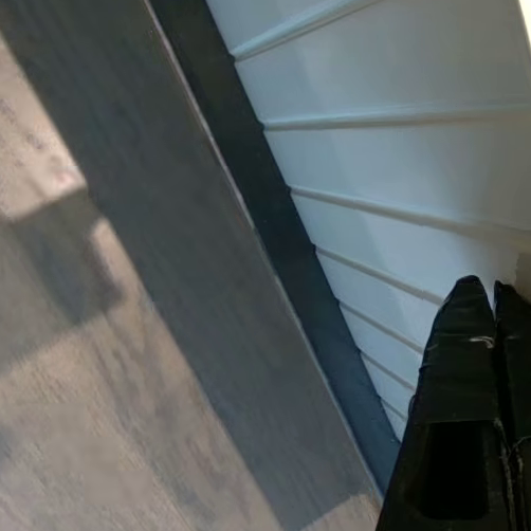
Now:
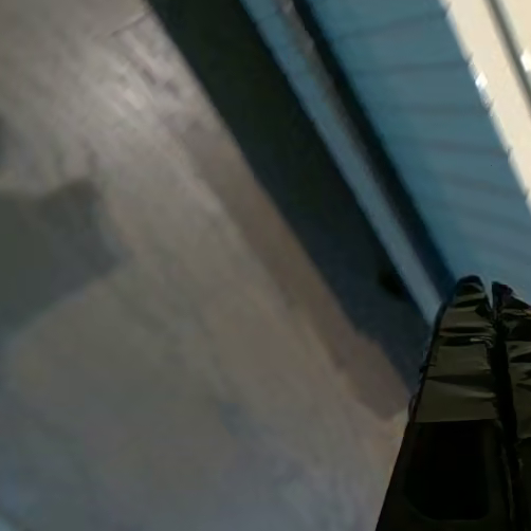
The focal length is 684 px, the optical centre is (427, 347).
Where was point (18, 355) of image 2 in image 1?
out of view
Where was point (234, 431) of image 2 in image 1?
out of view
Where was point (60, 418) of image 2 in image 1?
out of view
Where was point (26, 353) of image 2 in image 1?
[10, 530]
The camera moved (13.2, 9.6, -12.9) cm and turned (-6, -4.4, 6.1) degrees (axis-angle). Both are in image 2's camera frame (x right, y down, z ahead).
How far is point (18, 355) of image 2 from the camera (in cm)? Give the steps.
In image 1: out of view, so can't triangulate
Depth: about 61.8 cm
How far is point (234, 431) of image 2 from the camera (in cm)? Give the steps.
In image 1: out of view, so can't triangulate
Depth: about 73.0 cm
